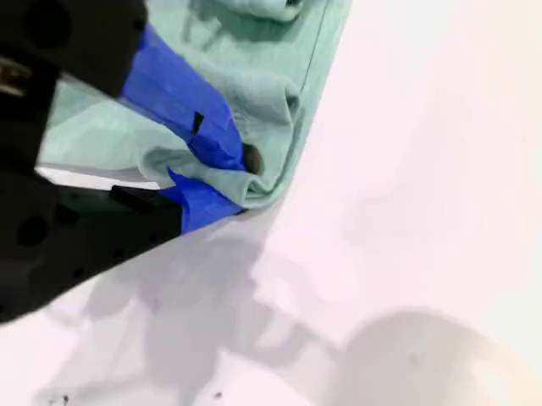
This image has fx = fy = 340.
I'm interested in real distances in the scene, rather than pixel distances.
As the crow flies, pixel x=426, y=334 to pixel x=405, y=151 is 74 mm.
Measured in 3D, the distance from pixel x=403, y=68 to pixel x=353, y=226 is 78 mm.
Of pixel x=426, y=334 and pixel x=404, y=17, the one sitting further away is pixel x=404, y=17.
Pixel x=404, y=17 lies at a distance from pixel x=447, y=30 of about 21 mm.
